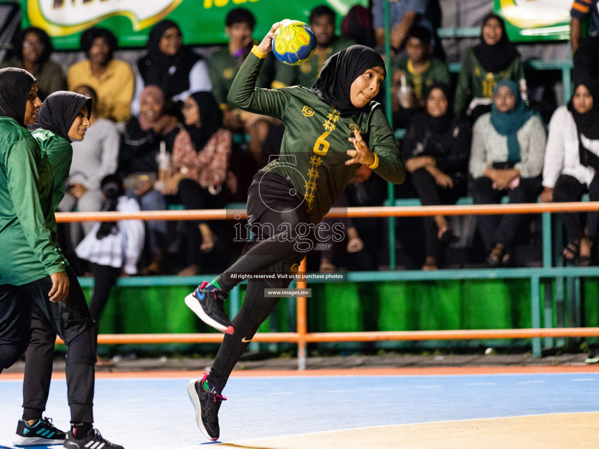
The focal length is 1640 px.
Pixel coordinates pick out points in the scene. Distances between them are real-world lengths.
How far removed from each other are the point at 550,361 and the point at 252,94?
6.12 meters

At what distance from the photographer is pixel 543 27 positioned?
17.2m

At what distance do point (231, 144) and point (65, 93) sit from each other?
7549 millimetres

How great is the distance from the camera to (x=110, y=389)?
491 inches

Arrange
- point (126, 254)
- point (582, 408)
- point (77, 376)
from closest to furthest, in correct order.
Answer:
1. point (77, 376)
2. point (582, 408)
3. point (126, 254)

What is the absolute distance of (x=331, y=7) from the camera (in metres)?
17.1

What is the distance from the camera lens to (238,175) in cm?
1637

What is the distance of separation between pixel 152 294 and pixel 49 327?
22.9ft

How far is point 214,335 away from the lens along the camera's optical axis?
13.3 meters

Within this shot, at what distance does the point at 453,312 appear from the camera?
51.1ft

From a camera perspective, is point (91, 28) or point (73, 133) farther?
point (91, 28)

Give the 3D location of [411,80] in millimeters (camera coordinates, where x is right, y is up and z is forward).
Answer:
(1145, 1473, 16728)

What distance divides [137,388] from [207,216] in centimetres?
177

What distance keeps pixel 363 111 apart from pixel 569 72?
8324 mm

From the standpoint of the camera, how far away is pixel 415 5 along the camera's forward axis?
56.2 feet

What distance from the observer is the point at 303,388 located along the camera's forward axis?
12290mm

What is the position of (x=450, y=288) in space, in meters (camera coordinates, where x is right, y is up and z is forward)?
(1.43, -0.61, 15.60)

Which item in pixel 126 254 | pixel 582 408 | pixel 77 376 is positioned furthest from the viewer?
pixel 126 254

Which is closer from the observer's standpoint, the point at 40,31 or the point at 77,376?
the point at 77,376

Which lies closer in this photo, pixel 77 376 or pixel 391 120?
pixel 77 376

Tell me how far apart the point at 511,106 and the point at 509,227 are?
4.07 ft

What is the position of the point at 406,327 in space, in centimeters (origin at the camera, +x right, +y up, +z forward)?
(101, -98, 1562)

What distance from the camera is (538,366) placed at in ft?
45.6
